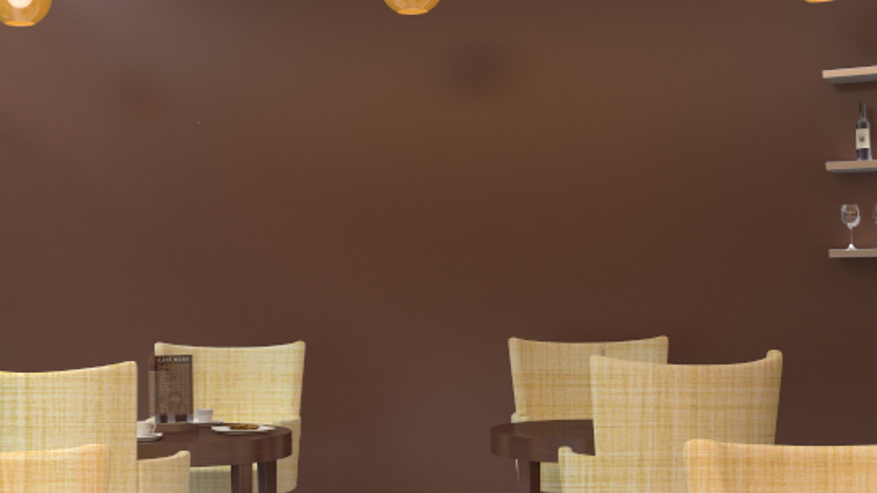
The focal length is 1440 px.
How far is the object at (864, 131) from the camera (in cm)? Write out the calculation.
Edges: (862, 101), (864, 161)
Real size ≈ 28.9 cm
Size in pixels = √((864 - 862)² + (161 - 101)²) = 60 px
Depth = focal length × real size / size in pixels = 1440 × 28.9 / 60 = 693.6 cm
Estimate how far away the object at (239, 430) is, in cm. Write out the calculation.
Edges: (211, 429), (275, 429)
Real size ≈ 26.0 cm
Size in pixels = 275 - 211 = 64 px
Depth = focal length × real size / size in pixels = 1440 × 26.0 / 64 = 585.0 cm
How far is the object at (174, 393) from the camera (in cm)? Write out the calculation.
Edges: (165, 354), (167, 424)
Real size ≈ 28.8 cm
Size in pixels = √((167 - 165)² + (424 - 354)²) = 70 px
Depth = focal length × real size / size in pixels = 1440 × 28.8 / 70 = 592.5 cm
